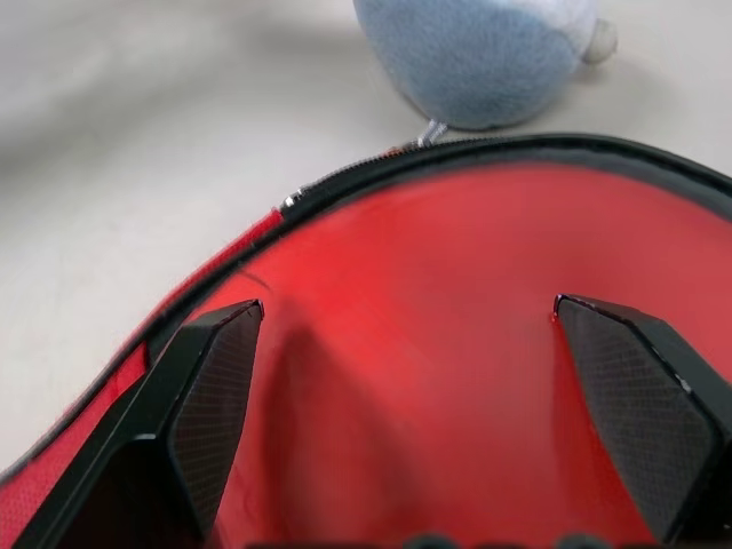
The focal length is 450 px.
How much distance separates the camera from point [491, 90]? Use a full sentence.
The camera is separated from point [491, 90] by 15.2 centimeters.
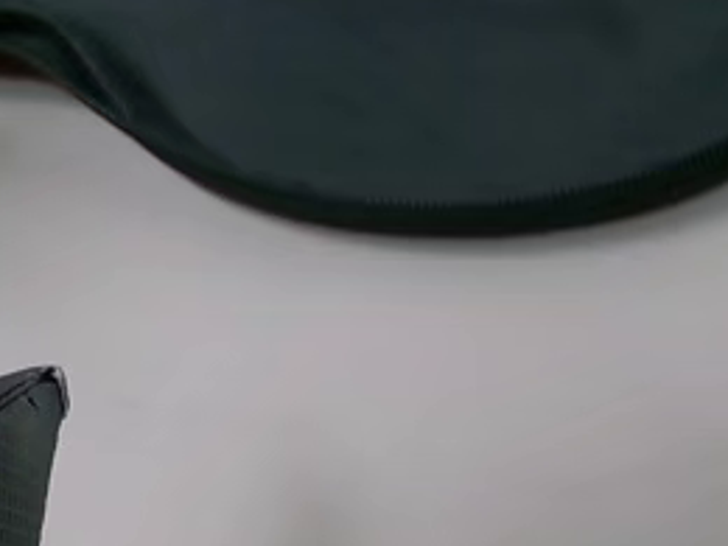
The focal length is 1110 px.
How much distance separates the camera from point [407, 144]? Use a full sentence.
The camera is separated from point [407, 144] by 23.8 centimeters.
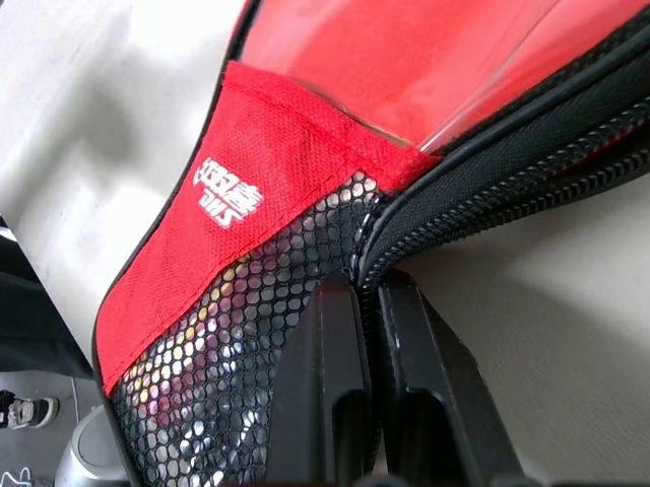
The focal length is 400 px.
How much distance separates the camera from point [238, 381]? Use a full sentence.
The camera is separated from point [238, 381] by 10.2 centimeters.
